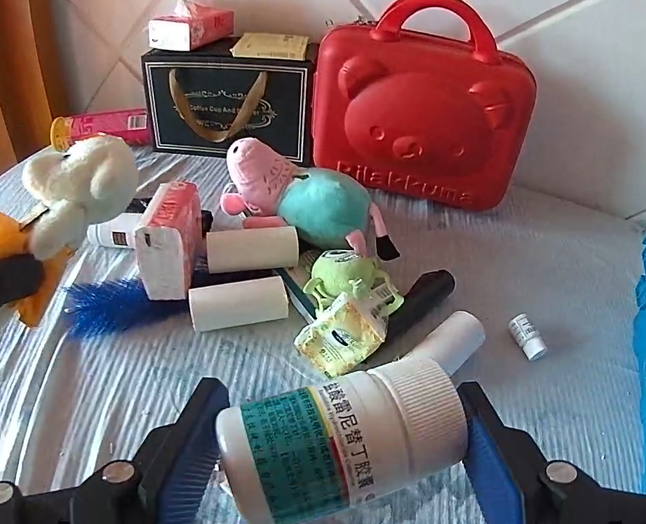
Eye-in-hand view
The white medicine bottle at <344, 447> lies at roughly 0.090 meters from the camera.
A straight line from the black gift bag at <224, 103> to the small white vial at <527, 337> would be 0.536 meters long.
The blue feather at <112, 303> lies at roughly 0.441 meters from the camera.
